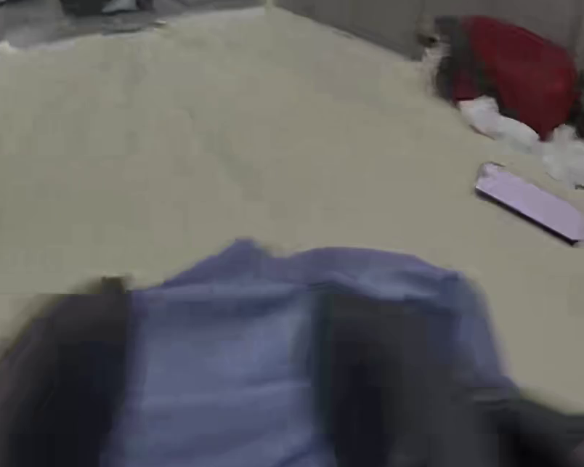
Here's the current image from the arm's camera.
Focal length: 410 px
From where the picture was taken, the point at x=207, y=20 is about 89.9 centimetres away.
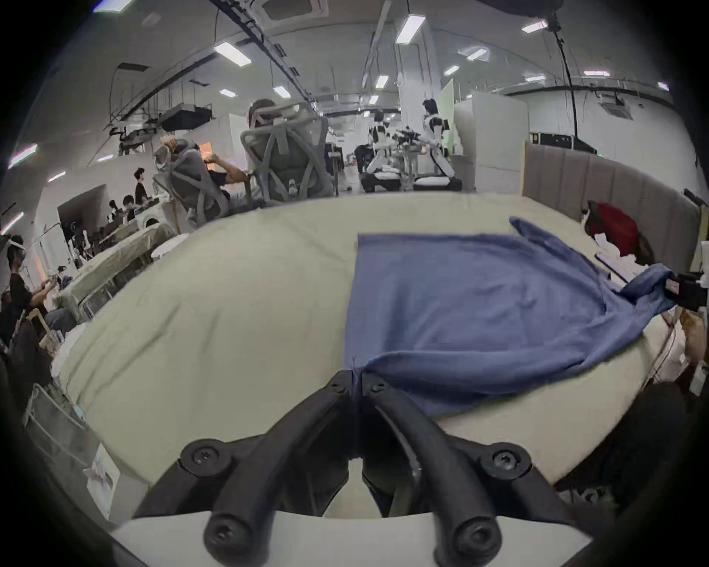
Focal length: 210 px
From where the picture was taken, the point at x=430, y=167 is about 326.9 centimetres away.
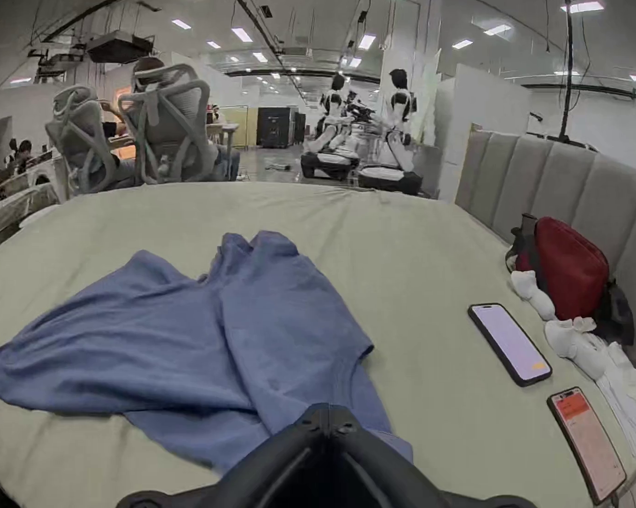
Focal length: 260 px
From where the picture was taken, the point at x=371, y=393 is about 21.8 centimetres away.
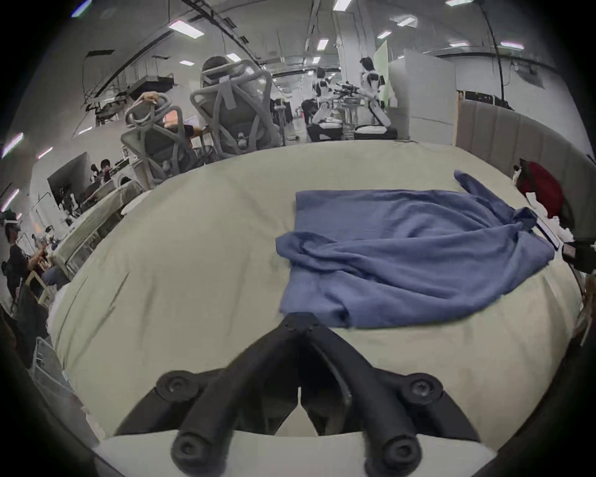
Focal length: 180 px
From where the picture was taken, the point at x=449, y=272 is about 17.2 centimetres away.
